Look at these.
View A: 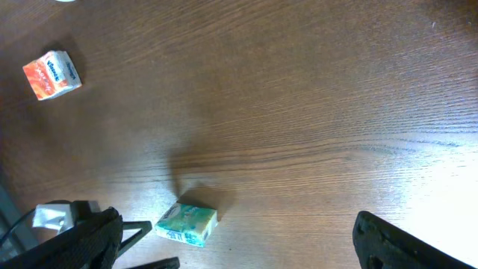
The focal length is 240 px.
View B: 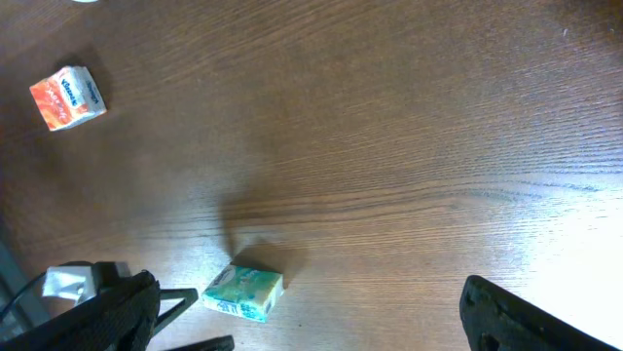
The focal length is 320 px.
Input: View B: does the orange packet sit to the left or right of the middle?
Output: left
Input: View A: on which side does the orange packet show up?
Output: left
